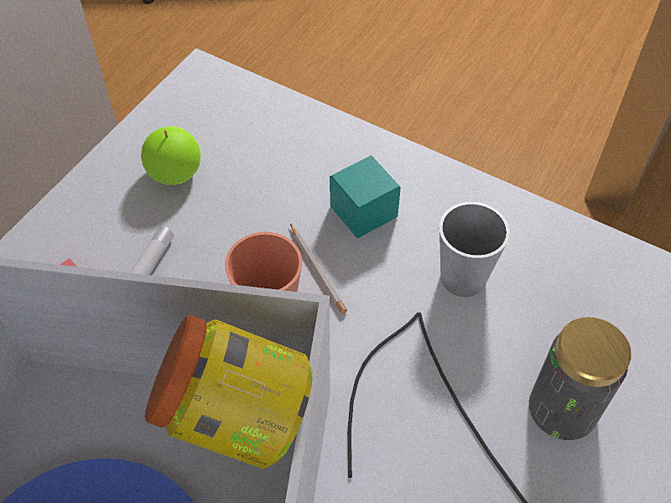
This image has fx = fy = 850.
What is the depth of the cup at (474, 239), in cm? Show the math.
Real size ~ 9.4 cm
Opposite edges: (474, 202), (474, 294)
Apparent size = 294 - 202 = 92 px
Depth = focal length * real size / apparent size = 850 * 9.4 / 92 = 86.8 cm
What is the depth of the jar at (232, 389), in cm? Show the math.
Real size ~ 8.4 cm
Opposite edges: (209, 449), (254, 334)
Apparent size = sqrt((254 - 209)**2 + (449 - 334)**2) = 123 px
Depth = focal length * real size / apparent size = 850 * 8.4 / 123 = 58.0 cm
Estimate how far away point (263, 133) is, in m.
0.987
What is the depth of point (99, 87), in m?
1.269
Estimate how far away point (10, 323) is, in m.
0.754
